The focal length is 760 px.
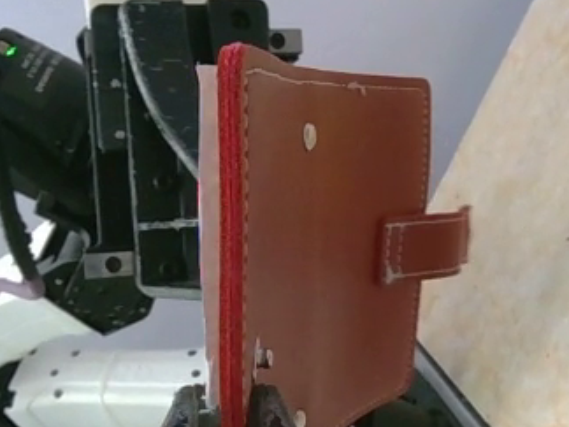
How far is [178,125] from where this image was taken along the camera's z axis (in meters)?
0.235

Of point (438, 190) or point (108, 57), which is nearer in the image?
point (108, 57)

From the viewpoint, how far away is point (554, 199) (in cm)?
55.0

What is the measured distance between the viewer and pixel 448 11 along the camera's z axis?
2.575ft

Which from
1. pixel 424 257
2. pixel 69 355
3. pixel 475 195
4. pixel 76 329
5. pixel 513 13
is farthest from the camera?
pixel 513 13

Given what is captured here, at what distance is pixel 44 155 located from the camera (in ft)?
1.065

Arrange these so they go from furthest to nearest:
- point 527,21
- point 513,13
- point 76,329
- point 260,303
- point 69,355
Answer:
point 513,13 > point 527,21 > point 69,355 > point 76,329 > point 260,303

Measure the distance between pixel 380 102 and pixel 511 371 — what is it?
1.231 feet

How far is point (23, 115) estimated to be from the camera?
0.320 metres

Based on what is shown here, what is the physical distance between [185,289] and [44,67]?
0.134 meters

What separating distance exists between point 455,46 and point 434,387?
1.216 ft

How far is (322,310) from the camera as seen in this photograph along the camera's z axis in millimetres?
161

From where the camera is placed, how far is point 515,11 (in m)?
0.791

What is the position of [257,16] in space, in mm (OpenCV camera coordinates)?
(-10, -67, 271)

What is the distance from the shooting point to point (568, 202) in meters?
0.532

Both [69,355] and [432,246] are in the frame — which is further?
[69,355]

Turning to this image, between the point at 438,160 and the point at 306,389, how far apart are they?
2.230 feet

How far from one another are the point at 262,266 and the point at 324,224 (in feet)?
0.082

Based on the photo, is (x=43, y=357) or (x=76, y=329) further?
(x=43, y=357)

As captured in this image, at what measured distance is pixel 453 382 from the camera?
565 millimetres

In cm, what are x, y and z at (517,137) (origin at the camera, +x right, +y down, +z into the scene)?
(19.3, -6.1, 64.7)

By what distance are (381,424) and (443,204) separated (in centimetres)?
27.6

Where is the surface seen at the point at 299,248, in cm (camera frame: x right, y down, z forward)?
(0.3, 0.7, 15.0)
